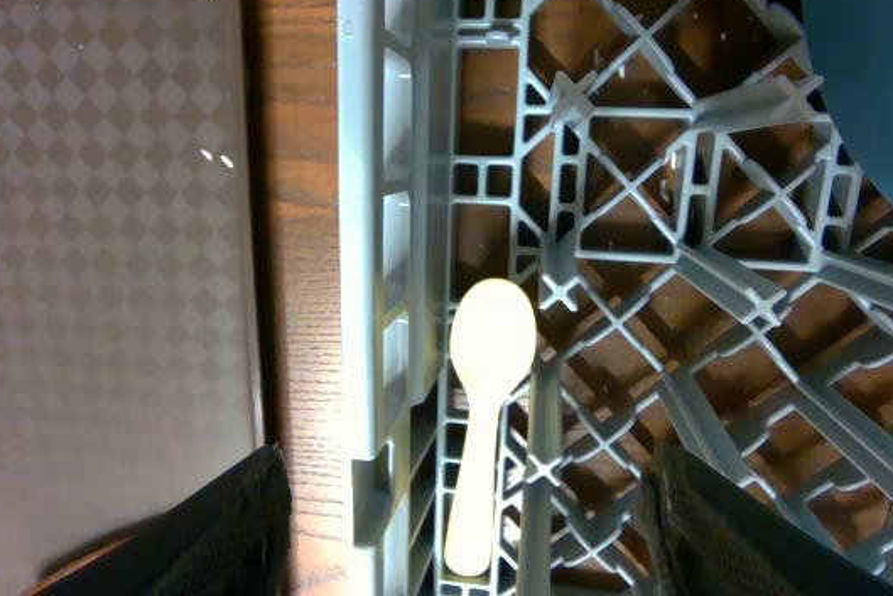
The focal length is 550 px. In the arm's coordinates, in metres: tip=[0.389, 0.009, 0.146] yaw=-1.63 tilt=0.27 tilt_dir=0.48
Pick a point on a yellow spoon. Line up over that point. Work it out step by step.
Yellow spoon: at (493, 331)
Where the gripper would land: (502, 324)
Gap right in the image ~ -0.004 m
Gap up in the image ~ -0.004 m
Image right, in the arm's axes = (cos(yaw), sin(yaw)) = (cos(-1.63), sin(-1.63)) = (-0.059, -0.998)
Image up, in the arm's axes = (-sin(yaw), cos(yaw)) = (0.998, -0.059)
Move = gap right * image right + gap up * image up = -0.004 * (-0.059, -0.998) + (-0.004) * (0.998, -0.059) = (-0.004, 0.004) m
Goal = tip + move = (0.389, 0.009) + (-0.004, 0.004) = (0.385, 0.013) m
Length of the move = sqrt((-0.004)**2 + 0.004**2) = 0.006 m
Lined up before moving (within 0.02 m)? 0.006 < 0.02, so yes
